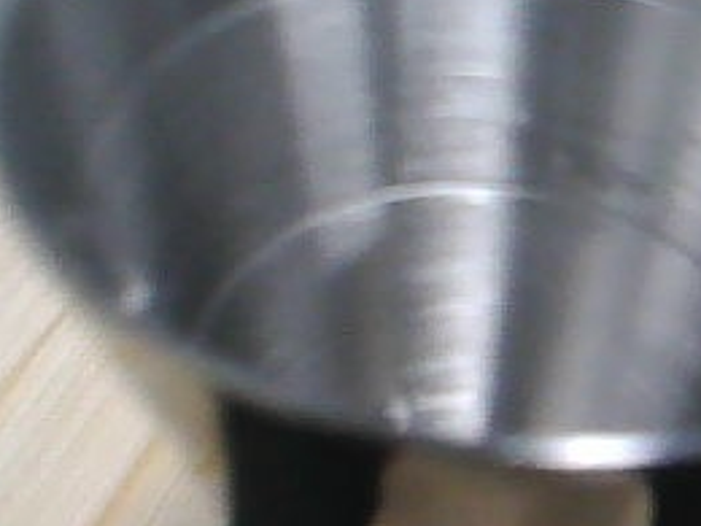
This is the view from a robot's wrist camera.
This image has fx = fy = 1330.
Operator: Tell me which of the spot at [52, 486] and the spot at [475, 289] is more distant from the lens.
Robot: the spot at [52, 486]
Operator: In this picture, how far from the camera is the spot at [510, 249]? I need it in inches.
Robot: 3.7 inches
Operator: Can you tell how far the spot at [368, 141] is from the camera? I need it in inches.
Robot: 3.4 inches
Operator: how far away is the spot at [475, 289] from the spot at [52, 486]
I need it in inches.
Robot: 4.1 inches
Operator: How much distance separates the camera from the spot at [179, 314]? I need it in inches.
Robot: 3.0 inches
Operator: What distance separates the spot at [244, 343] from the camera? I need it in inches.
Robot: 3.3 inches
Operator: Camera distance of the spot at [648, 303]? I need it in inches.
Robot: 3.5 inches
